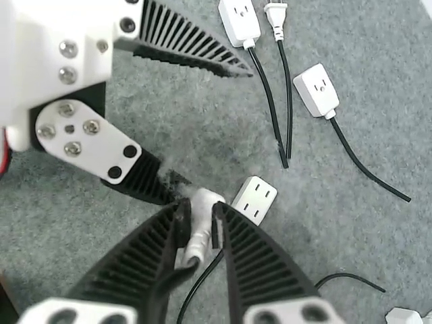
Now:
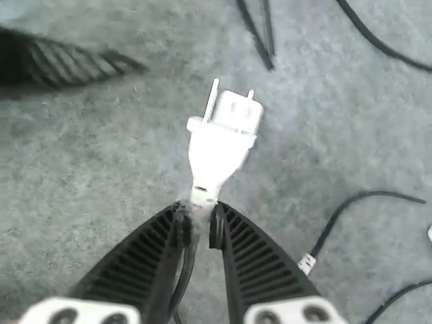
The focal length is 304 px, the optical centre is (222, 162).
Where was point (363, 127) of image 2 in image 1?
[345, 223]
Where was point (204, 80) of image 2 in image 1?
[240, 165]
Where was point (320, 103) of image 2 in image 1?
[316, 198]
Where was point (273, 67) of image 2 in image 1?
[288, 167]
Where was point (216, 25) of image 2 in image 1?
[256, 131]
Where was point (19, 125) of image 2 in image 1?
hidden
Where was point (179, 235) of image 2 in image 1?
on the gripper
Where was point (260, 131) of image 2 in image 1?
[271, 208]
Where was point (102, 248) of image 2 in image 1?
hidden
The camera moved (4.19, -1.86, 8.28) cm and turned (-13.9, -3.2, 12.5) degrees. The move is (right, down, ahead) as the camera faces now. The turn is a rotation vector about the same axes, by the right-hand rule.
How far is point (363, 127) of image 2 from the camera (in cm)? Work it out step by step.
In image 1: (345, 223)
Lens distortion: small
Corrected for the turn = (345, 223) rotated by (13.9, 3.2, -12.5) degrees = (367, 119)
Shift in y = 119 − 127 = -8 px, too small to triangulate
Depth ≈ 25.2 cm
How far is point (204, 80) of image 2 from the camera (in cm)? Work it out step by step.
In image 1: (240, 165)
Lens distortion: small
Corrected for the turn = (240, 165) rotated by (13.9, 3.2, -12.5) degrees = (250, 84)
Shift in x = 250 − 204 = 46 px
Pixels from centre = 250 − 222 = 28 px
Depth = (focal length × move right − pixels from centre × move ahead) / shift = (304 × 4.19 − 28 × 8.28) / 46 = (1273.76 − 231.84) / 46 = 1041.92 / 46 = 22.7 cm
